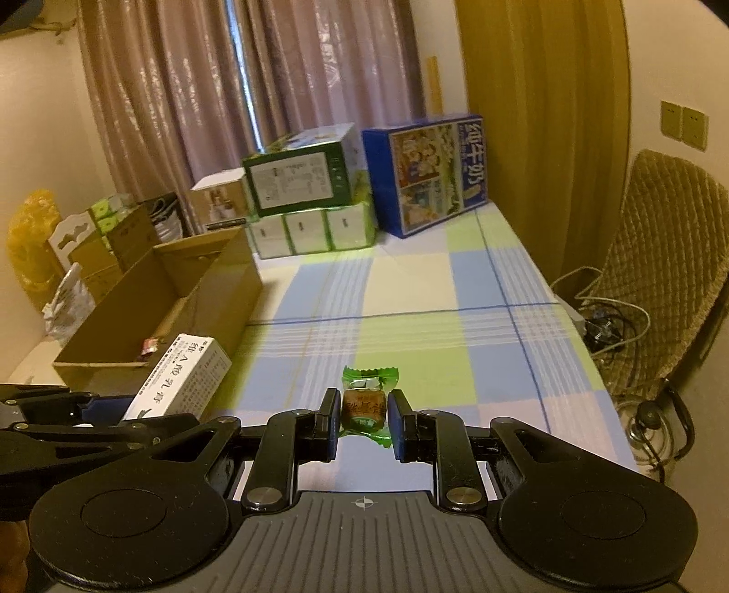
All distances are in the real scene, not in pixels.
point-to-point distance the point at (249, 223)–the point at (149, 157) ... 1.506 metres
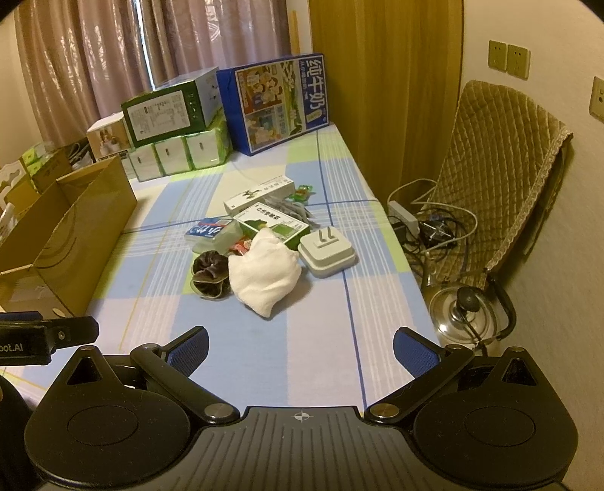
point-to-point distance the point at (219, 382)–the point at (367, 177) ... 0.874 metres
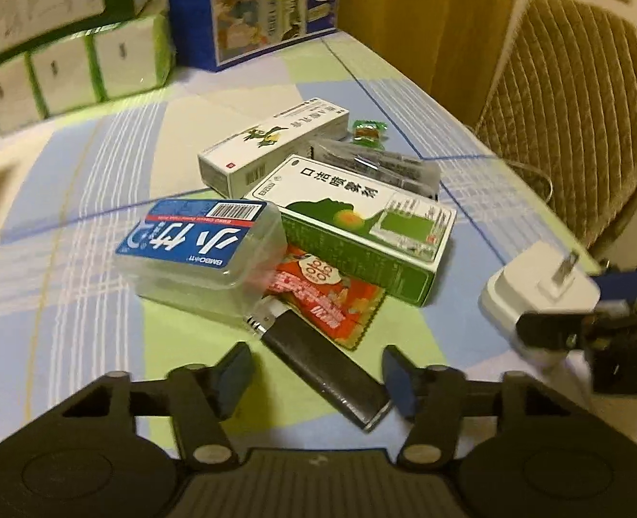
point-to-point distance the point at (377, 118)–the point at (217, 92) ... 0.181 metres
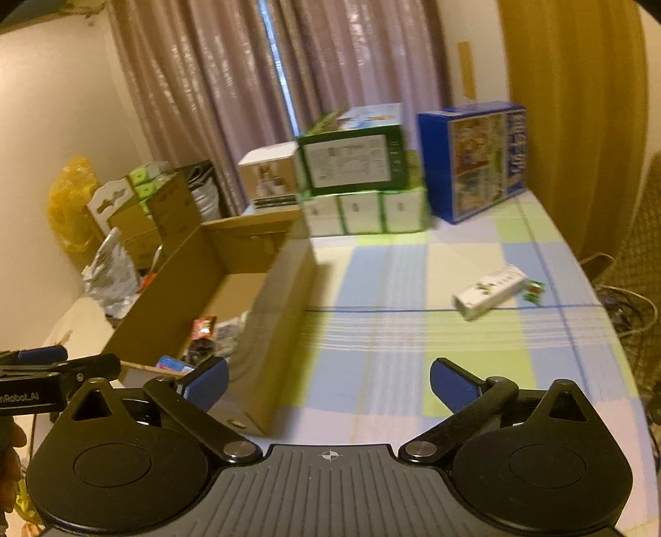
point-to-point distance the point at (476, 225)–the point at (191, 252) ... 0.570 metres
